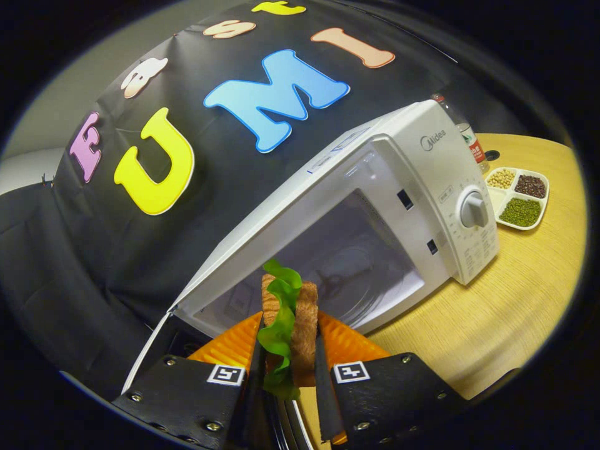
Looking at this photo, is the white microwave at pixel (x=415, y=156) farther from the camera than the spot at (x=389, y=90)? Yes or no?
no
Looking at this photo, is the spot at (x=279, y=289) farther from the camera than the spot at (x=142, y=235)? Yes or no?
no
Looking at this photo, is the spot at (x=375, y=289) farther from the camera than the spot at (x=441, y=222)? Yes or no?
yes
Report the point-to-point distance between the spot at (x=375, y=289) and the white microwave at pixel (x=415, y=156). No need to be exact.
8 in
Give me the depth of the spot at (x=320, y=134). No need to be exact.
18 in
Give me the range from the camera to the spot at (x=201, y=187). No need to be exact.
19 in
